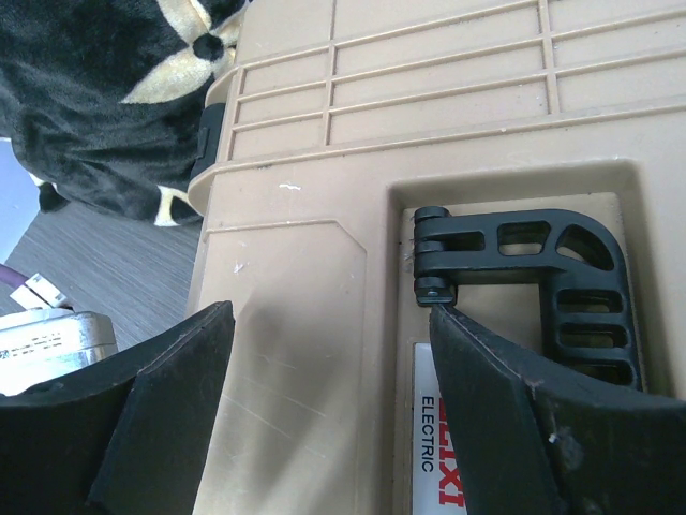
Tell me whether the point at 541,488 is closer to the camera than the point at 578,49. Answer: yep
What depth would a depth sensor at the camera report for the black handle at 557,279? Measure in meters. Number only. Answer: 0.124
Please report the distance between the lens and the point at 237,402. Measure in meters. Number only. Answer: 0.152
Let me know how far beyond the point at 98,364 the point at 258,96 sits along the viewing direction. Measure in meters. Number only. Answer: 0.097
Distance, the black handle at 557,279 to the point at 538,291? Measure in meters. Number only. Answer: 0.014
Find the depth of the point at 538,291. Measure in meters. Number only. Answer: 0.137
